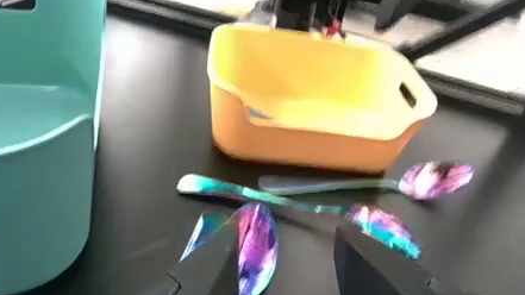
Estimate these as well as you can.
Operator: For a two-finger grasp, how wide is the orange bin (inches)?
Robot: 7.4 inches.
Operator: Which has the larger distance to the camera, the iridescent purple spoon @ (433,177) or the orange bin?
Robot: The orange bin.
